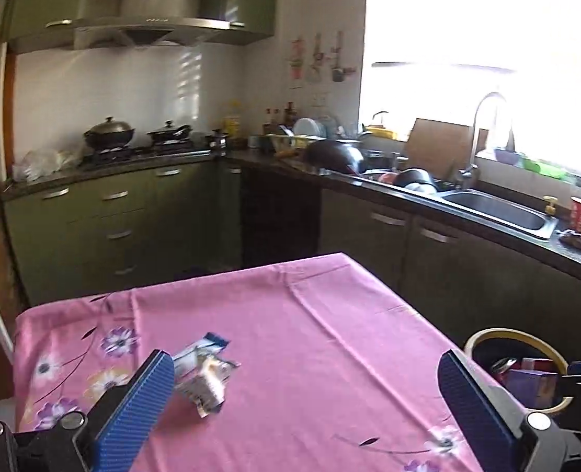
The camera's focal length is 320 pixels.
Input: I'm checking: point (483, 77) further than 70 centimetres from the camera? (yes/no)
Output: yes
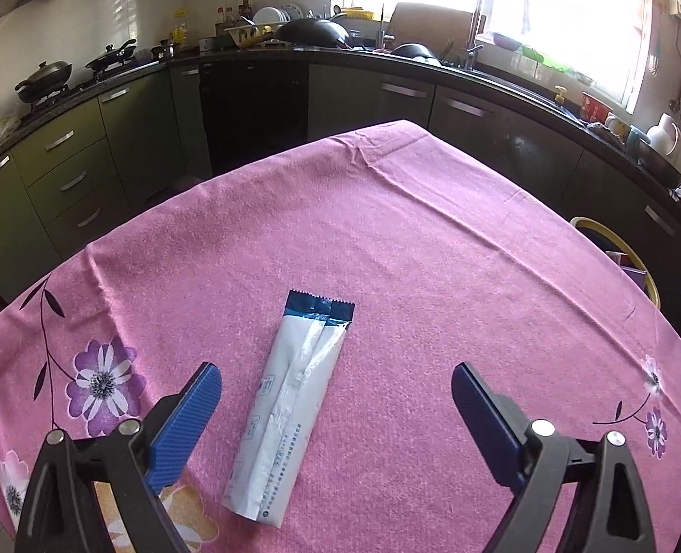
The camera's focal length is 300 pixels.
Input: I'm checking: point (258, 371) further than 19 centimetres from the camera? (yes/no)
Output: no
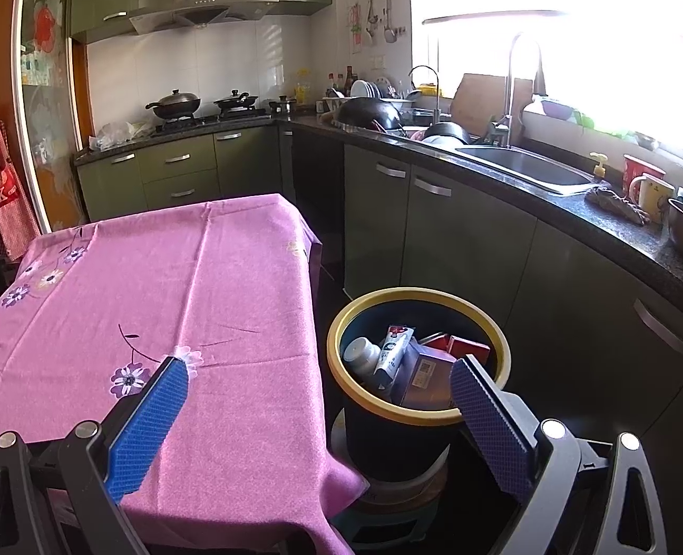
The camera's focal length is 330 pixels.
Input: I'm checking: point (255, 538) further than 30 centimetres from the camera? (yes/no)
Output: no
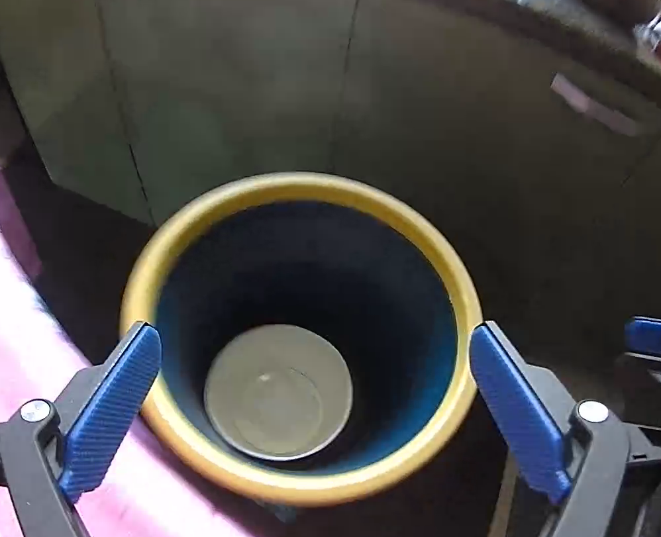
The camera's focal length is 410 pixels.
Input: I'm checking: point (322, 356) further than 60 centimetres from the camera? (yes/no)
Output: no
